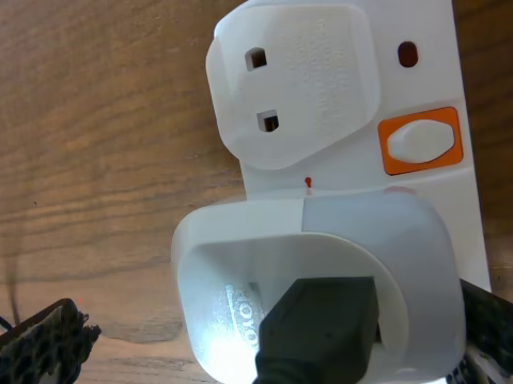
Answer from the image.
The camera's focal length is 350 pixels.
The arm's lateral step to align the jaws with the orange switch at (441, 116) is 5 centimetres to the right.
The in-plane displacement between the gripper axis and the white adapter at (335, 76) amounts to 2 centimetres to the right and 6 centimetres up.
The white adapter at (335, 76) is at a depth of 9 centimetres.
